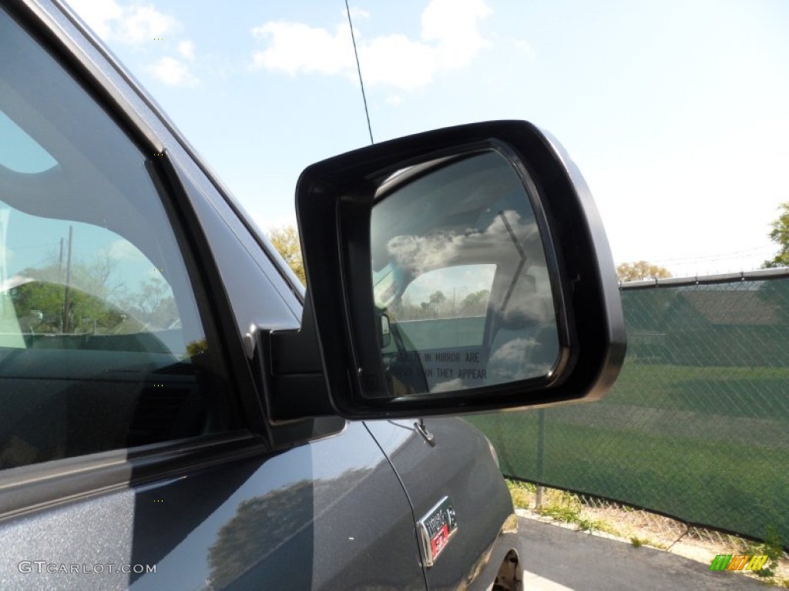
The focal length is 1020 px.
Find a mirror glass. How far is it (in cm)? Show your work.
Position in the image: (460, 277)
Opposite edges: (448, 159), (471, 386)
Size in the image = √((471 − 448)² + (386 − 159)²) = 228 px
Actual size ≈ 19.0 cm
Depth = focal length × actual size / size in the image = 1020 × 19.0 / 228 = 85.0 cm
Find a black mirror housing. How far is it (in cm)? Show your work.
Position in the image: (355, 265)
Opposite edges: (303, 244), (618, 298)
Size in the image = √((618 − 303)² + (298 − 244)²) = 320 px
Actual size ≈ 25.1 cm
Depth = focal length × actual size / size in the image = 1020 × 25.1 / 320 = 80.0 cm
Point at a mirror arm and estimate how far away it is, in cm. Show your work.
Position in the image: (293, 372)
Opposite edges: (298, 419), (307, 293)
Size in the image = √((307 − 298)² + (419 − 293)²) = 126 px
Actual size ≈ 10.2 cm
Depth = focal length × actual size / size in the image = 1020 × 10.2 / 126 = 82.6 cm
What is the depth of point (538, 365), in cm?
79.2
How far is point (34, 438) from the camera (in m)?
0.697
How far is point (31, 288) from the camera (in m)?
0.756
